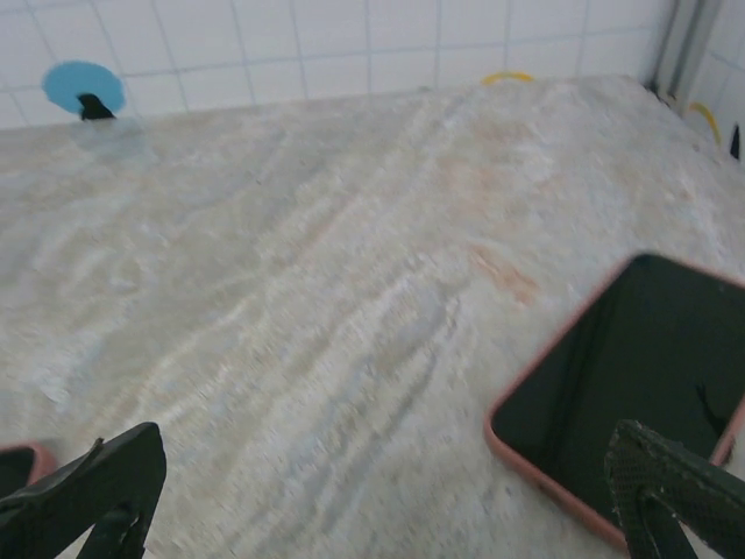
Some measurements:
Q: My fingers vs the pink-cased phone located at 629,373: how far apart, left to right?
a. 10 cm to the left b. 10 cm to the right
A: b.
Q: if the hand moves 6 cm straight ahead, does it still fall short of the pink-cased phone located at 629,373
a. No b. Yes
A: b.
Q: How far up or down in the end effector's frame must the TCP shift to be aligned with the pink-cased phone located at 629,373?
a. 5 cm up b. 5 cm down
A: b.
